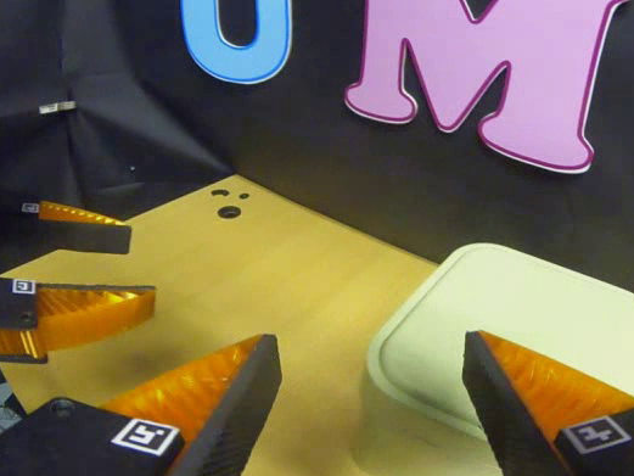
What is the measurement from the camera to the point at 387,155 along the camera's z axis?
583 mm

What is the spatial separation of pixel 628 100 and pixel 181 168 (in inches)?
40.15

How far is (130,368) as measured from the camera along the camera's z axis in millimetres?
500

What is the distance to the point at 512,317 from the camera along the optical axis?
26.6 centimetres

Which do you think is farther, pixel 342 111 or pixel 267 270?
pixel 267 270

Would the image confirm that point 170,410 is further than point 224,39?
No

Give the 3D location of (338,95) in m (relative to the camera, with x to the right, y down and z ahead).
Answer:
(0.030, -0.242, 0.559)

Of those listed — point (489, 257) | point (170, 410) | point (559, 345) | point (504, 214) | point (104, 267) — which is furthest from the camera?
point (104, 267)

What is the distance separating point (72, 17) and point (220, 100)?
536 millimetres

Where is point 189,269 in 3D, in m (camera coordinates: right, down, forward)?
(-0.239, 0.073, 0.711)

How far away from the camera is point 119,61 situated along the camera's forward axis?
840mm

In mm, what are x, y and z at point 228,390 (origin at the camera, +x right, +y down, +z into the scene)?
(-29, 55, 114)

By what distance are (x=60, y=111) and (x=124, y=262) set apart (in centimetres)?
54.1

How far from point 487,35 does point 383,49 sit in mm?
146

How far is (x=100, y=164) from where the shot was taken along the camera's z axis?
3.273 ft

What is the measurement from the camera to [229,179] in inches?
41.01

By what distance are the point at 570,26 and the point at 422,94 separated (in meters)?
0.221

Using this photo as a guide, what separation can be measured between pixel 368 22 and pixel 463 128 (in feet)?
0.678

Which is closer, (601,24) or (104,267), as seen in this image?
(601,24)

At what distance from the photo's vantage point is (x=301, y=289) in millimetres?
681

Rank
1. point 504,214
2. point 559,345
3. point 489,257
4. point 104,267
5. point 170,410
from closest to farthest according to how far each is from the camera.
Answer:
point 170,410, point 559,345, point 489,257, point 504,214, point 104,267

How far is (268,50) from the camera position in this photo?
1.870ft

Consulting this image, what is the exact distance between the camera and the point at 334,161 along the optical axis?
0.668m
